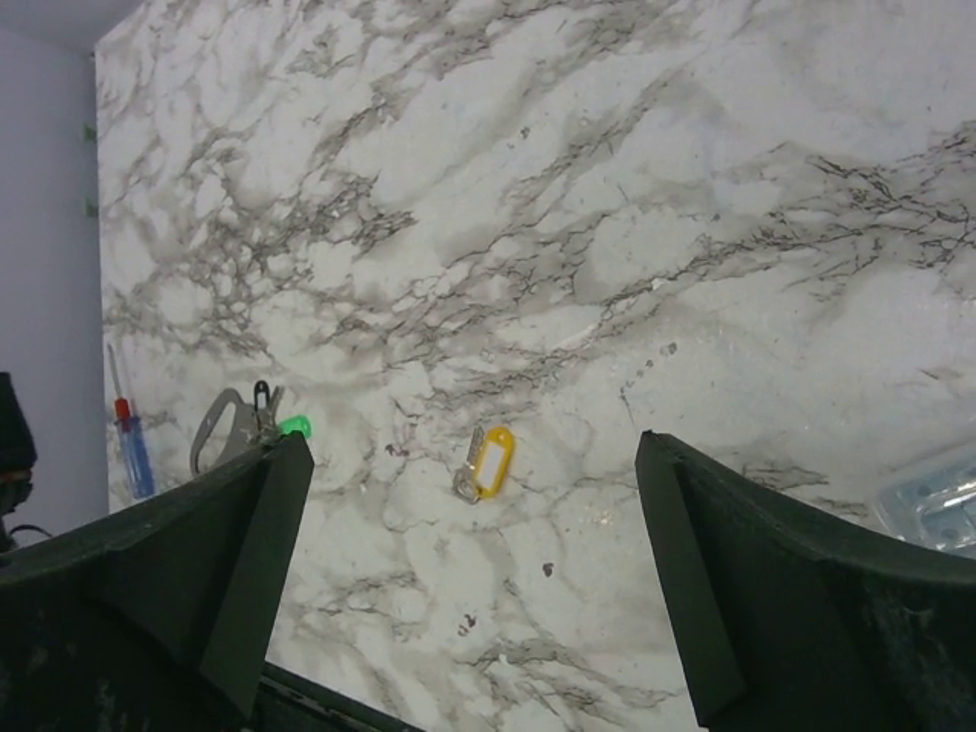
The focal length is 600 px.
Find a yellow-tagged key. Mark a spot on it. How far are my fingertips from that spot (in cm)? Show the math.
Where the fingertips would meet: pixel (469, 449), depth ≈ 14.9 cm
Yellow-tagged key: pixel (496, 450), depth ≈ 39.3 cm
Forward = object depth − fingertip depth = 39.3 − 14.9 = 24.4 cm
Right of the fingertips ≈ 0.8 cm
Down from the fingertips ≈ 3.3 cm
Distance = √(forward² + right² + down²) = √(24.4² + 0.8² + 3.3²) = 24.6 cm
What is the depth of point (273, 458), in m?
0.126
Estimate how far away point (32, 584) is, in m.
0.062
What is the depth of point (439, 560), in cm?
42.8
